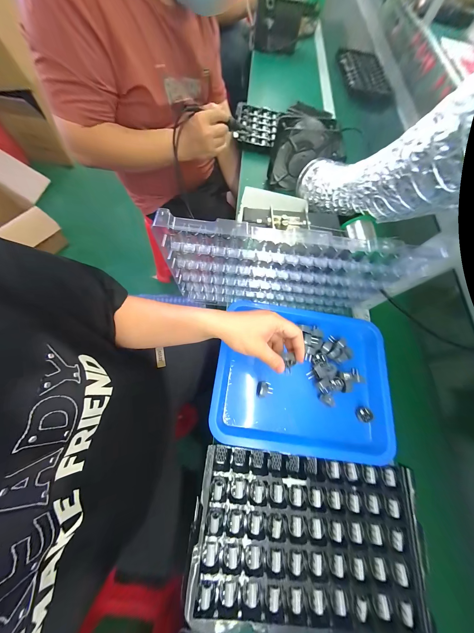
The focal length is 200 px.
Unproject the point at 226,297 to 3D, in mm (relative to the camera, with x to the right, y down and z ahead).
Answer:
(-22, -40, 425)

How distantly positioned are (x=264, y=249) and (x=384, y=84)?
1226mm

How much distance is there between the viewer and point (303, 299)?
0.404 m

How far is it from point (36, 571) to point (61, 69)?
0.738 metres

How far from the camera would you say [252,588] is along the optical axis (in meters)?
0.282

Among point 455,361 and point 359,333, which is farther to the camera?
point 455,361

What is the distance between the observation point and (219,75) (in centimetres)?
60.5

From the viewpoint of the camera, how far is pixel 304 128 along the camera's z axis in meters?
0.461

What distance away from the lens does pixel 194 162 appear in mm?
642

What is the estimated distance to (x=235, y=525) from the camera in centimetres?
30.6

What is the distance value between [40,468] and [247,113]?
98.7cm

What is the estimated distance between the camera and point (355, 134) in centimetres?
101.4

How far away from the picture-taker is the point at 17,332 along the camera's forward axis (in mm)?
181

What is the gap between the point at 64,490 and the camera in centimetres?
21.6

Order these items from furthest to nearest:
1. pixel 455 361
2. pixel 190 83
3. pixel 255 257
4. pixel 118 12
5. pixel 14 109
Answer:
pixel 14 109
pixel 455 361
pixel 190 83
pixel 118 12
pixel 255 257

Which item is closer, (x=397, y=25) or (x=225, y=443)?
(x=225, y=443)

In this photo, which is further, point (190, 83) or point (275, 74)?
point (275, 74)

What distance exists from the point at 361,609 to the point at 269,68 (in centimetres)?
161.8

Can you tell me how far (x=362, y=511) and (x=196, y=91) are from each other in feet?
3.310

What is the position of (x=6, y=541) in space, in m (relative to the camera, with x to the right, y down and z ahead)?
(-0.185, 0.180, 0.161)

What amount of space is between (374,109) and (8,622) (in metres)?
1.642

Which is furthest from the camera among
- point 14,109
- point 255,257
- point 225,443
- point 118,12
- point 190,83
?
point 14,109

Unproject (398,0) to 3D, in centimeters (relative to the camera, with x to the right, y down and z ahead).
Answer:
(108.2, -211.5, 135.0)
